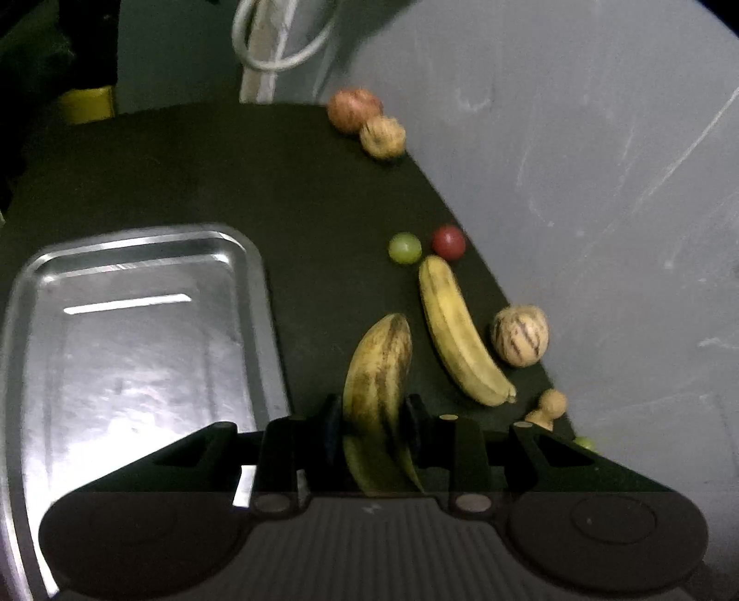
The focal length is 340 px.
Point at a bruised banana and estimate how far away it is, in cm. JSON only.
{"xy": [465, 358], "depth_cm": 23.1}
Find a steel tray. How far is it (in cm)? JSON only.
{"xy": [137, 339], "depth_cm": 18.6}
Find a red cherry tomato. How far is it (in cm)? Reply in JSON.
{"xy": [447, 242], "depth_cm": 30.0}
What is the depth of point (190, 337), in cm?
20.1
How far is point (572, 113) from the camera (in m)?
0.215
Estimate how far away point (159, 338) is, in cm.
19.2
